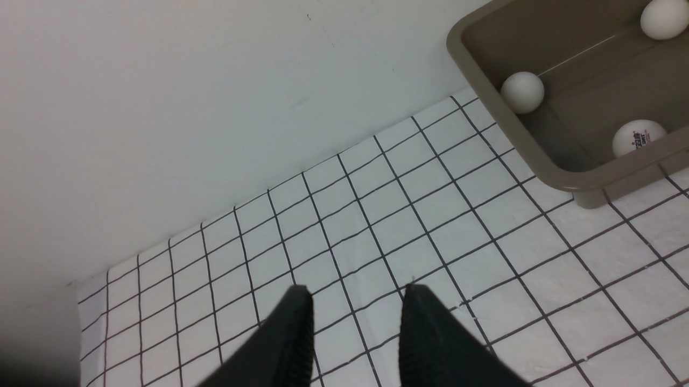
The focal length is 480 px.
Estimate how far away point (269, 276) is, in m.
0.51
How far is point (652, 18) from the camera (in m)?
0.46
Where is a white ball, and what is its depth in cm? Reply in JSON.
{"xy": [522, 92], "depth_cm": 46.7}
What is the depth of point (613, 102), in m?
0.46
